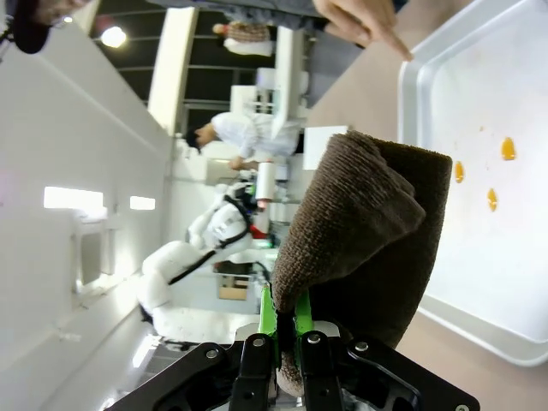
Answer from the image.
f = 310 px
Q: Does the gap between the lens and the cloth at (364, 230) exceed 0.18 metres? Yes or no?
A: no
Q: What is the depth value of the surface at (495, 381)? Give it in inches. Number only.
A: 8.8
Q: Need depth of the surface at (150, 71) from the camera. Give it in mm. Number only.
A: 5336
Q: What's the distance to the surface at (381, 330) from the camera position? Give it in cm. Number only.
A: 15.0
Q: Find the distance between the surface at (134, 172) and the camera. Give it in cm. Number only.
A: 405.5
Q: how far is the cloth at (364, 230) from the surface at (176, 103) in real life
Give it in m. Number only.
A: 6.115
